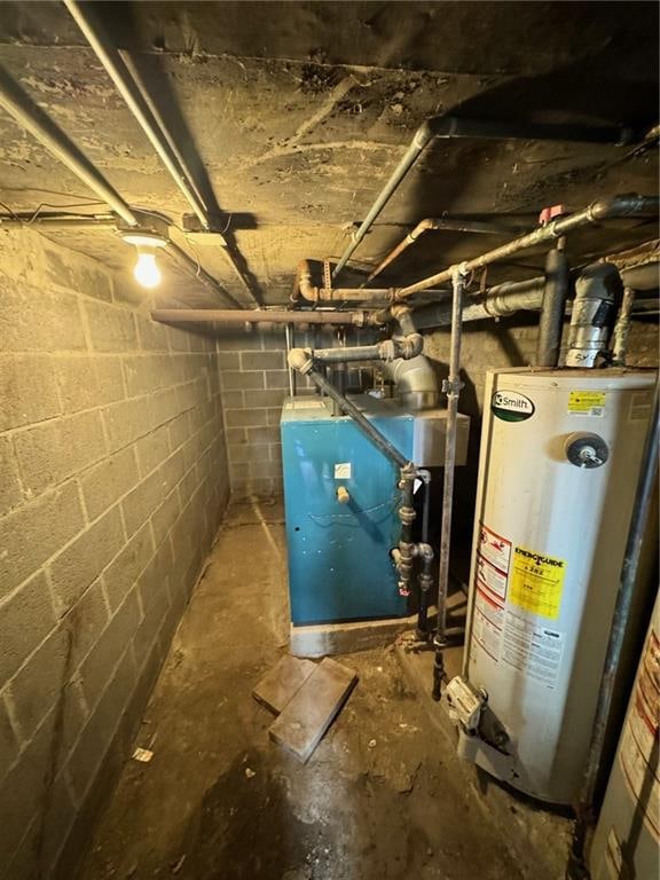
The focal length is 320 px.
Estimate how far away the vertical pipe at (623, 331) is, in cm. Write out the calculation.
Edges: (627, 287), (616, 366)
True size: about 27.9 cm
Size in the image = sqrt((627 - 616)^2 + (366 - 287)^2) = 80 px
Depth = focal length * true size / size in the image = 320 * 27.9 / 80 = 111.6 cm
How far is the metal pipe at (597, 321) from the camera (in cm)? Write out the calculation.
Edges: (603, 261), (587, 368)
True size: about 33.4 cm
Size in the image = sqrt((603 - 587)^2 + (368 - 261)^2) = 108 px
Depth = focal length * true size / size in the image = 320 * 33.4 / 108 = 99.0 cm
